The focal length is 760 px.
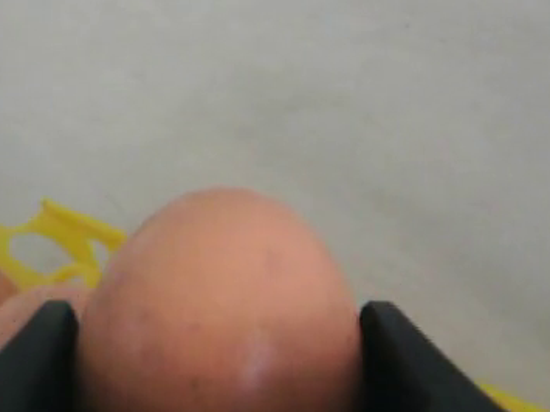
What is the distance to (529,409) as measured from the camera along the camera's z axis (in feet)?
0.630

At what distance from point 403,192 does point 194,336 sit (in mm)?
170

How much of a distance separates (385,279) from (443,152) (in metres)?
0.055

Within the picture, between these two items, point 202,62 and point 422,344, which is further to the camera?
point 202,62

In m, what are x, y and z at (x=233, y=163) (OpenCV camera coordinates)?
(-0.016, -0.016, 0.284)

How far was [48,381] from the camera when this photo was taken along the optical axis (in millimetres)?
96

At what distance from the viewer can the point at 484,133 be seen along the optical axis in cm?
26.1

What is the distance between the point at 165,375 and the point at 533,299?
0.148 m

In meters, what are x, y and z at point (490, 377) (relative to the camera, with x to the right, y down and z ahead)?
(0.054, 0.043, 0.203)

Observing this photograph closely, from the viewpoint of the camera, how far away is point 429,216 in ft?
0.797

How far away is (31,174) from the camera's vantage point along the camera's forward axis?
31.4cm

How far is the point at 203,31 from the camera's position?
35.3 centimetres

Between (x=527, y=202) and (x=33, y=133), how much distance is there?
0.688 feet

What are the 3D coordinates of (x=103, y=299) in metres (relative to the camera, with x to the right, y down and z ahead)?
(-0.023, 0.012, 0.100)

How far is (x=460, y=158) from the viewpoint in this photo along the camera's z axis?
0.839 ft

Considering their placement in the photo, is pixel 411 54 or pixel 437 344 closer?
pixel 437 344

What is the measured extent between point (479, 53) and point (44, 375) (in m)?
0.235

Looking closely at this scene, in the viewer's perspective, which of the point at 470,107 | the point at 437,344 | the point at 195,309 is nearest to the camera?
the point at 195,309

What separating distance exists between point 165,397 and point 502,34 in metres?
0.242

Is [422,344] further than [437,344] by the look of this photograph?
No

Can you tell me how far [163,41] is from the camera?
357mm

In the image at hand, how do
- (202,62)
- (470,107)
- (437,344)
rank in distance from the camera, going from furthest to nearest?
1. (202,62)
2. (470,107)
3. (437,344)

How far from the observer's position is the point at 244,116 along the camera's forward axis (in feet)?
0.989
